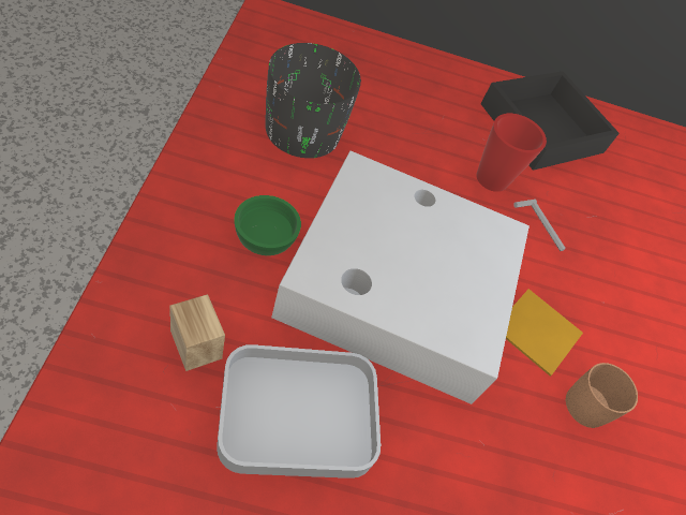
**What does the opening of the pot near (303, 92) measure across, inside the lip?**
approximately 102 millimeters

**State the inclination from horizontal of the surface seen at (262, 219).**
approximately 0 deg

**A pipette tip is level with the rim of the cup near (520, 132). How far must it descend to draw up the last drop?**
approximately 76 millimeters

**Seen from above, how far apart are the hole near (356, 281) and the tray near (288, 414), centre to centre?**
approximately 115 millimeters

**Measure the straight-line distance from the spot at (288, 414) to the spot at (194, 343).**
approximately 105 millimeters

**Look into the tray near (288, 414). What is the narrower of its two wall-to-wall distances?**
approximately 101 millimeters

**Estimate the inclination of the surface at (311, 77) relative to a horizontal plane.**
approximately 86 deg

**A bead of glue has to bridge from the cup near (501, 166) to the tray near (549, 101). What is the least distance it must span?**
approximately 40 millimeters

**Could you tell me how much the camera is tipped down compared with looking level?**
approximately 53 deg

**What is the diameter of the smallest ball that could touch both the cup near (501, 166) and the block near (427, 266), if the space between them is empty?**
approximately 85 millimeters

